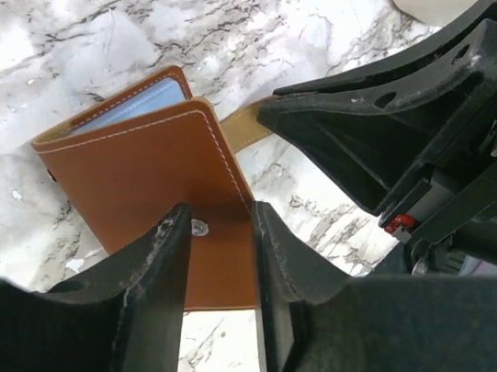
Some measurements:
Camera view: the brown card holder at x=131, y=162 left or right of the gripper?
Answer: left
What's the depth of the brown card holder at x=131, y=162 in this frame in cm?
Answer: 14.3 centimeters
